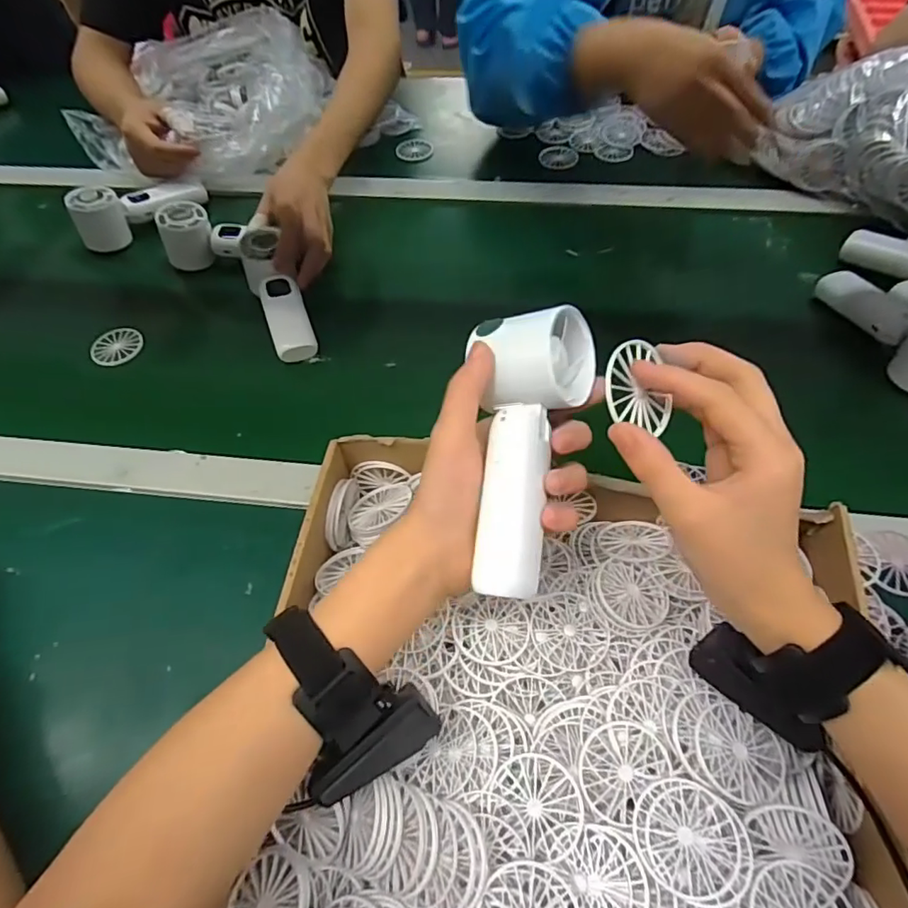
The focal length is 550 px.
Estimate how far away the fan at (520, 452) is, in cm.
28.9
